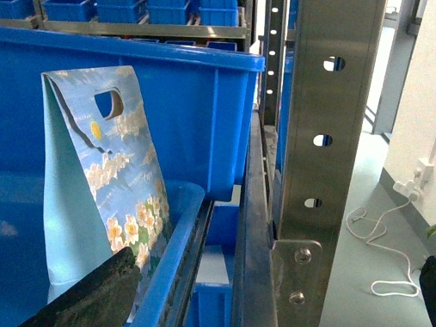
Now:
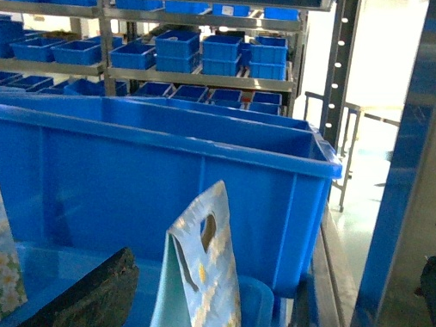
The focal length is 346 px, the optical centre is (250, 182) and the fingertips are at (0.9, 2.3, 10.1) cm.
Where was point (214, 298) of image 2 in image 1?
[124, 171]
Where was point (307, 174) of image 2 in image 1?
[228, 67]
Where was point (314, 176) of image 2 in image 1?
[235, 70]
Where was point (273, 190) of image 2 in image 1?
[197, 89]
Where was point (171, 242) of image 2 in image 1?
[48, 84]
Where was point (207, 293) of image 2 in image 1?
[112, 161]
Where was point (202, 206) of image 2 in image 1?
[100, 77]
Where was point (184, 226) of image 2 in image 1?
[66, 77]
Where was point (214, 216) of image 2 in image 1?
[120, 94]
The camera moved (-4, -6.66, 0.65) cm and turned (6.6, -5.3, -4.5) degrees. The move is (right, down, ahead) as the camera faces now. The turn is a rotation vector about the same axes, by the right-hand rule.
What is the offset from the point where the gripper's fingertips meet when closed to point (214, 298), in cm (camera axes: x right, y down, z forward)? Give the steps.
In image 1: (124, 171)
Lens distortion: small
Without the rotation = (124, 171) rotated by (-6.6, 5.3, 4.5) degrees = (159, 202)
Parallax in y = 202 - 298 = -96 px
Pixels from centre = 202 - 182 = 20 px
Depth = (focal length × move down - pixels from centre × move ahead) / parallax = (346 × (-6.66) - 20 × 0.65) / (-96) = (-2304.36 - 13) / (-96) = -2317.36 / (-96) = 24.1 cm
Right of the camera = (x - centre x) × depth / focal length = (214 - 250) × 24.1 / 346 = -2.5 cm
Down from the camera = (y - centre y) × depth / focal length = (298 - 182) × 24.1 / 346 = 8.1 cm
Offset = (right, down, depth) - fingertips = (-2.5, 8.1, 24.1) - (0.9, 2.3, 10.1) = (-3.4, 5.8, 14.0) cm
If I closed now, would that point be between the fingertips? no
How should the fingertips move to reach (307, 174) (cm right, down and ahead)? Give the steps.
In image 1: (228, 67)
Lens distortion: small
Without the rotation = (228, 67) rotated by (-6.6, 5.3, 4.5) degrees = (267, 110)
Parallax in y = 110 - 174 = -64 px
Pixels from centre = 110 - 182 = -72 px
Depth = (focal length × move down - pixels from centre × move ahead) / parallax = (346 × (-6.66) - (-72) × 0.65) / (-64) = (-2304.36 - (-46.8)) / (-64) = -2257.56 / (-64) = 35.3 cm
Right of the camera = (x - centre x) × depth / focal length = (307 - 250) × 35.3 / 346 = 5.8 cm
Down from the camera = (y - centre y) × depth / focal length = (174 - 182) × 35.3 / 346 = -0.8 cm
Offset = (right, down, depth) - fingertips = (5.8, -0.8, 35.3) - (0.9, 2.3, 10.1) = (4.9, -3.1, 25.2) cm
If I closed now, would that point be between the fingertips? no
